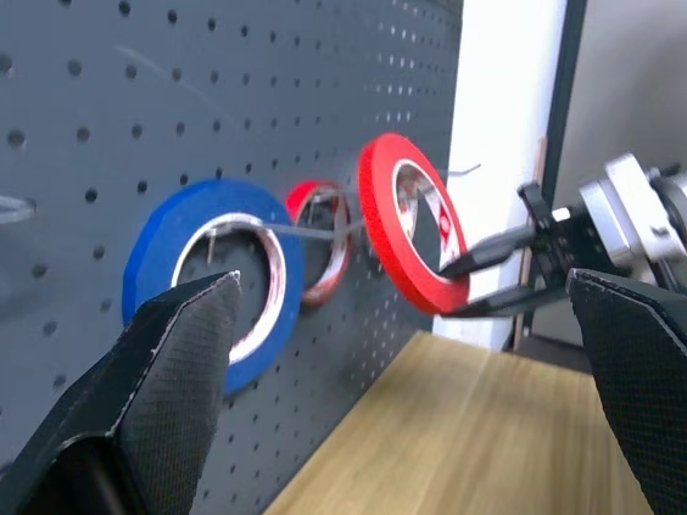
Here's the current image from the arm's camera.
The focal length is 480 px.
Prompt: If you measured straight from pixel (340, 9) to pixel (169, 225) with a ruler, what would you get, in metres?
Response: 0.209 metres

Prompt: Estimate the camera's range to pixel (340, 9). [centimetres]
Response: 33.1 centimetres

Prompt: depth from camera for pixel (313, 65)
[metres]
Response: 0.317 metres

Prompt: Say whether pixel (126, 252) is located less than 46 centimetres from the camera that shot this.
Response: yes

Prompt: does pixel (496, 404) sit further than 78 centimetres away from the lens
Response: no

